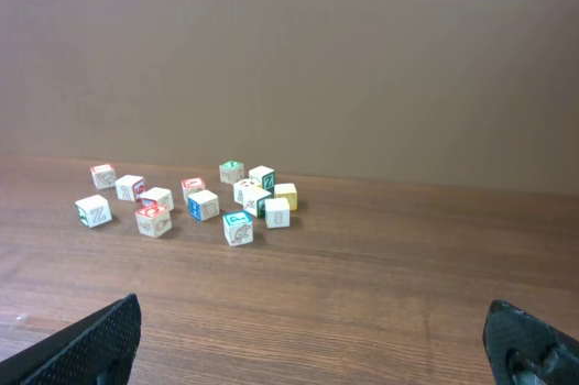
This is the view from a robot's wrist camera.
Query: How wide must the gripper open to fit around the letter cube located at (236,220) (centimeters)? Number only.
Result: 3.2
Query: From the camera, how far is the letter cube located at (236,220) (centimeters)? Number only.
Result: 43.4
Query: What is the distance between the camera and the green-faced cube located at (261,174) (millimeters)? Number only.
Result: 554
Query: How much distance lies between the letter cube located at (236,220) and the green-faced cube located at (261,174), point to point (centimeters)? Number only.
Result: 13.6
